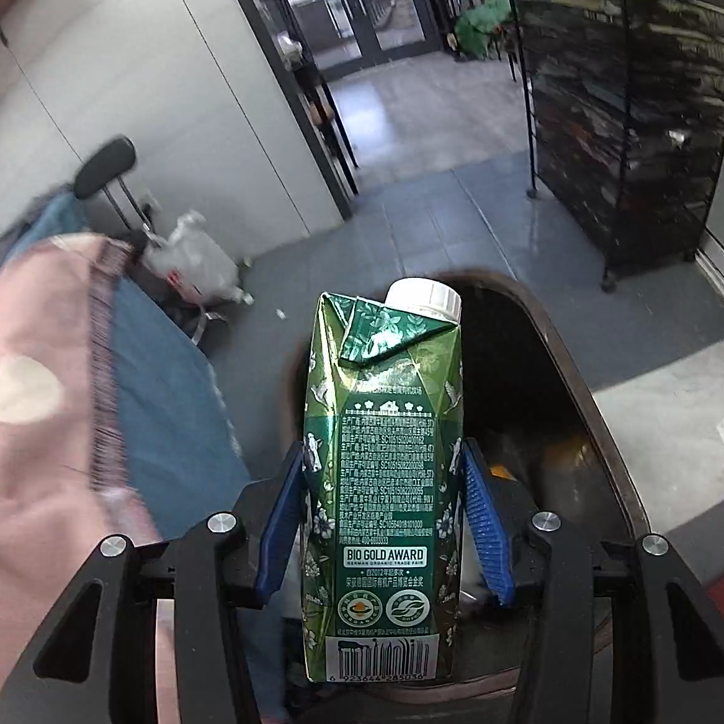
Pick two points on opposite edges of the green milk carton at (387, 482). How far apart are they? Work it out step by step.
True size ≈ 4.3 cm
Edge pixels: (308, 482), (461, 482)
Apparent size = 461 - 308 = 153 px
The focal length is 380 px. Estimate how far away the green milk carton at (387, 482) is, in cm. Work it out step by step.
Distance from the camera = focal length · true size / apparent size = 380 · 4.3 / 153 = 10.7 cm
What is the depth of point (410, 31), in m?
2.907
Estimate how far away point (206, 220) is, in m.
1.205
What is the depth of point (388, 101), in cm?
242.7
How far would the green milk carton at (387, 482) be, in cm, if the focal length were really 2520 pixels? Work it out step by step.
Distance from the camera = focal length · true size / apparent size = 2520 · 4.3 / 153 = 70.8 cm
